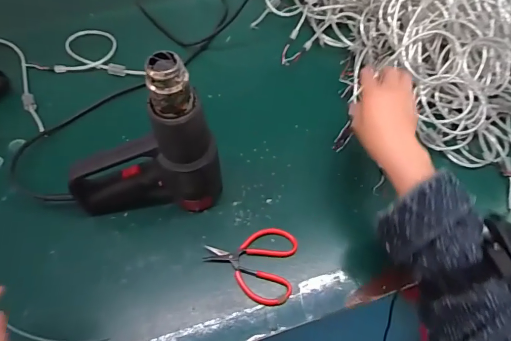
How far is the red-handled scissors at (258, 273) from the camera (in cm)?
46.5
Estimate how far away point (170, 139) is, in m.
0.383
